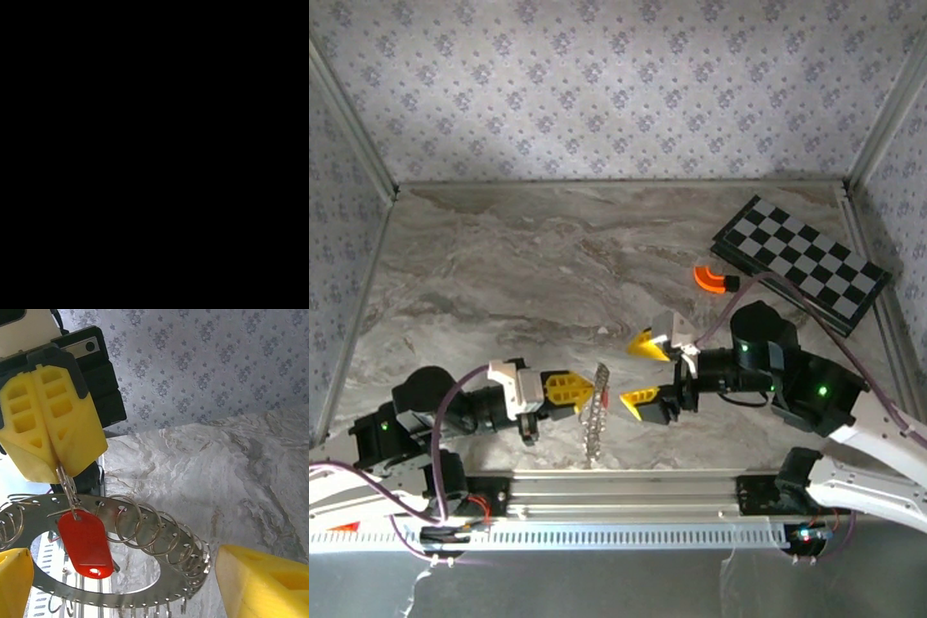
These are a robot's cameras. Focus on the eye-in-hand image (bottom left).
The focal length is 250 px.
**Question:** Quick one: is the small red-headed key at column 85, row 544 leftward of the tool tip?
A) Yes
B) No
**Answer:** A) Yes

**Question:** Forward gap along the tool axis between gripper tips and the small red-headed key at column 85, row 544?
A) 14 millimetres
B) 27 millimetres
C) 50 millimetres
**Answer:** B) 27 millimetres

